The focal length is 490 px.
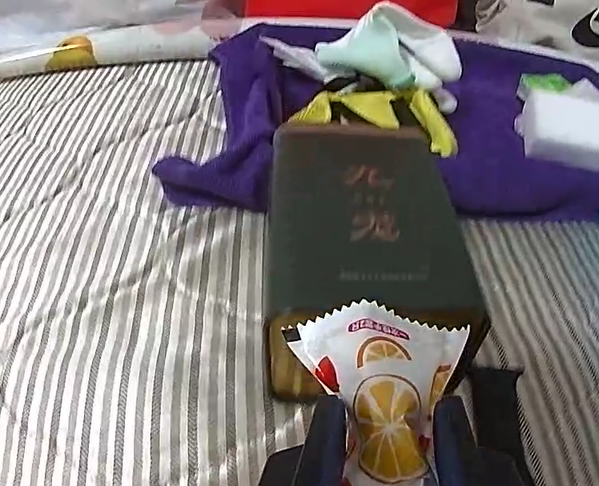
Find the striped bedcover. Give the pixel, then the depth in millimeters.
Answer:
(36, 328), 221 millimeters

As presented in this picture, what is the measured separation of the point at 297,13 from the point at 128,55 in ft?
0.583

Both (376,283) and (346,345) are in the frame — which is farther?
(376,283)

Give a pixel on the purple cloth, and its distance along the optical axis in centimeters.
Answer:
(500, 163), 26.5 centimeters

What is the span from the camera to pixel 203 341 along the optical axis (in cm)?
22.0

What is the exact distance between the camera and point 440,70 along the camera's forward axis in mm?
319

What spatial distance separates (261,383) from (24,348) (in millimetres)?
121

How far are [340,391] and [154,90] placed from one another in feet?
1.124

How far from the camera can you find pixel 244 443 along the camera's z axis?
185 mm

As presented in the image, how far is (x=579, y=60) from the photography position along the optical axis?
0.439 metres

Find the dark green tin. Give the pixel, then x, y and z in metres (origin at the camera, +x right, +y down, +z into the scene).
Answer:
(365, 241), at (0.024, -0.001, 0.178)

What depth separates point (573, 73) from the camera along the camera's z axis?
16.35 inches

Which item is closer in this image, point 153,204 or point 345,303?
point 345,303

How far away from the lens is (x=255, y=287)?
244 mm

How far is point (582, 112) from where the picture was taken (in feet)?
1.022

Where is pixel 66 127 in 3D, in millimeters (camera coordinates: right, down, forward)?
(-185, -91, 350)

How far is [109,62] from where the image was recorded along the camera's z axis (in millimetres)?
413

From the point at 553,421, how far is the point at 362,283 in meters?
0.118

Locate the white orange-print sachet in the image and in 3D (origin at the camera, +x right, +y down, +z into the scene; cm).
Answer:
(383, 419), at (2.0, 4.3, 11.5)

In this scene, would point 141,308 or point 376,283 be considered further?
point 141,308

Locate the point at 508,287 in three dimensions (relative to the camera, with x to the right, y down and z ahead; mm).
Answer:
(113, 23, 250)

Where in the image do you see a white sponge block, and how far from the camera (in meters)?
(576, 126), 0.306 meters

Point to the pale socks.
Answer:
(395, 54)
